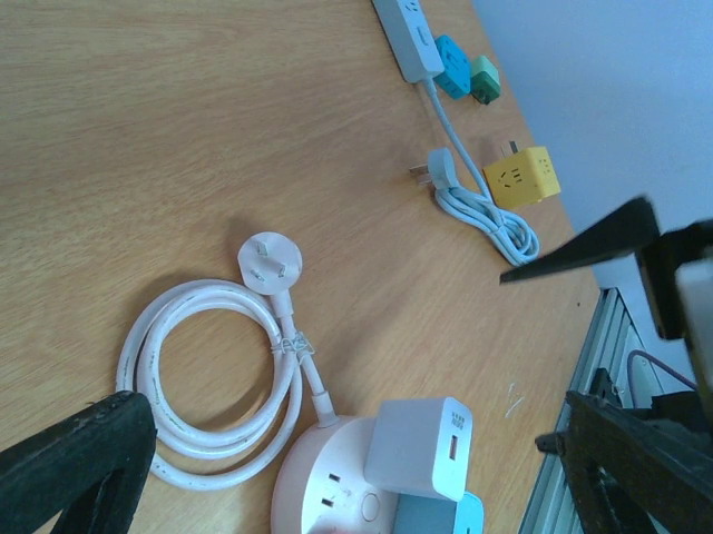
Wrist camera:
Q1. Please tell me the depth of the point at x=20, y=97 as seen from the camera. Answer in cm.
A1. Looks like 20.4 cm.

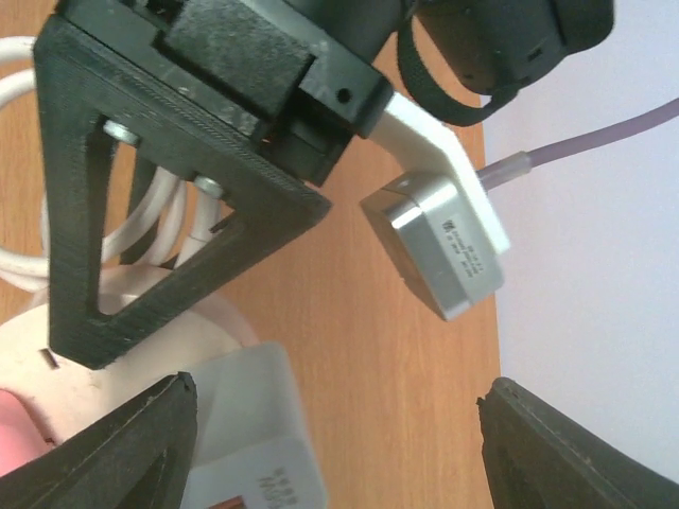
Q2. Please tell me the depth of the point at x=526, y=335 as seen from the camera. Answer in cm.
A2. Looks like 54.0 cm.

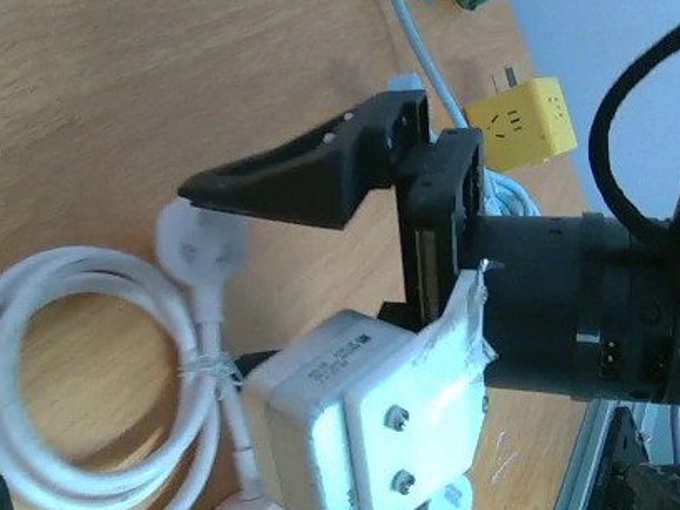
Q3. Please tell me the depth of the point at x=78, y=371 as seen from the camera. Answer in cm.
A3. Looks like 22.1 cm.

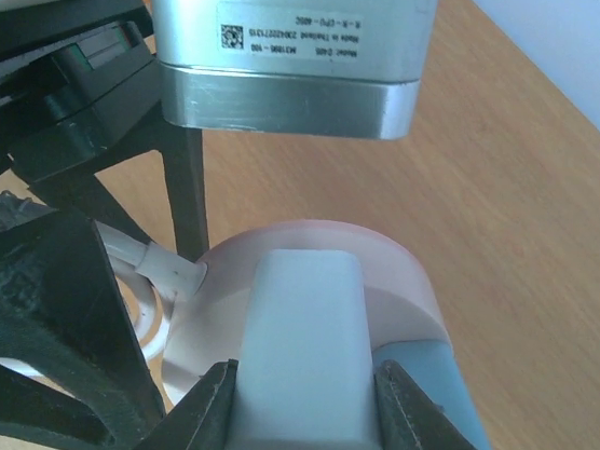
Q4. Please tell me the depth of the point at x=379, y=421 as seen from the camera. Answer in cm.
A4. Looks like 7.7 cm.

